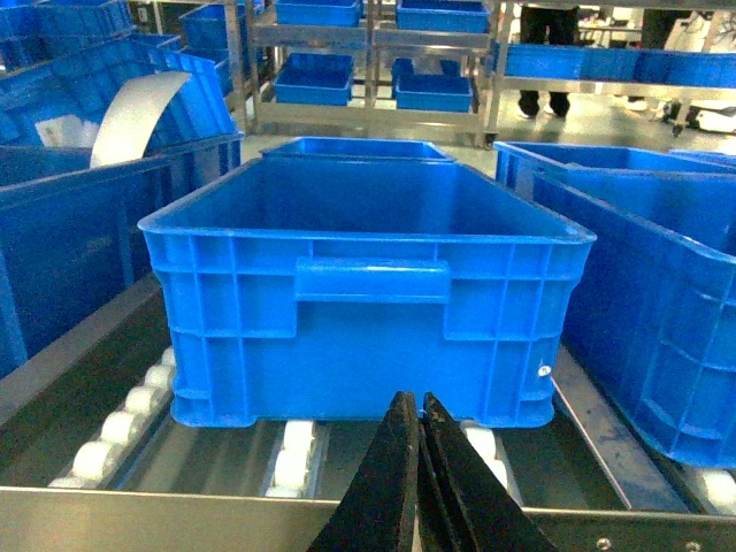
Distance from camera: which is greater, the point at (378, 382) or the crate seen at (368, 299)? point at (378, 382)
From this vantage point, how far off is the point at (382, 305)? (Unit: cm) Roughly is fine. 33
Is the point at (62, 278) in front of the point at (491, 414), as seen from the camera? (yes/no) no
How much extra depth does the point at (625, 268) have over the point at (250, 319)? (Unit: cm) Roughly is fine. 7
how far the point at (625, 268) from the crate seen at (368, 299)
(Unit: cm) Roughly is fine. 24
What's the distance from my viewpoint to the point at (175, 288)? (Unit: cm) Roughly is fine. 32
